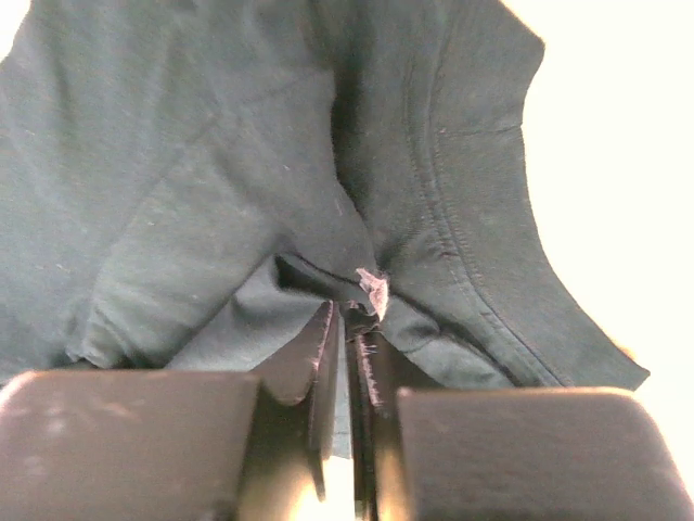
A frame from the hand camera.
Query: If the gripper moves 6 cm in the direction it points, is it still short of the black cloth seen at (218, 163), or not? Reply YES or NO.
Result: NO.
Query: Does the black cloth seen at (218, 163) appear on the left or right relative to the tool tip? Reply in plain English.
Result: Left!
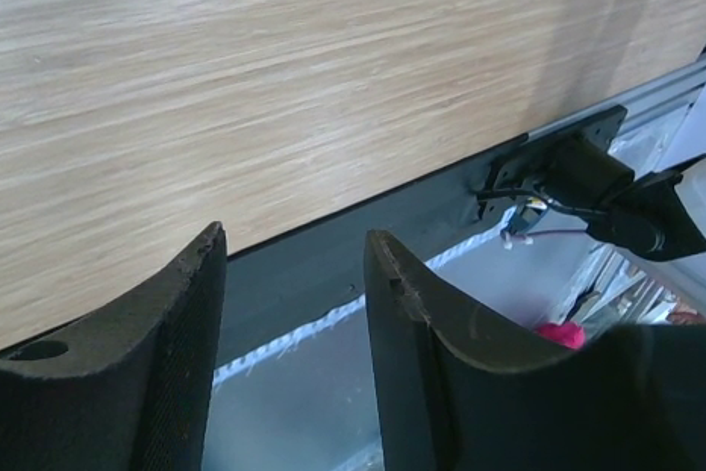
Query: If the gripper moves 20 cm in the direction it points, is it still short of the dark mounting strip seen at (311, 264), or not? Reply YES or NO.
Result: NO.
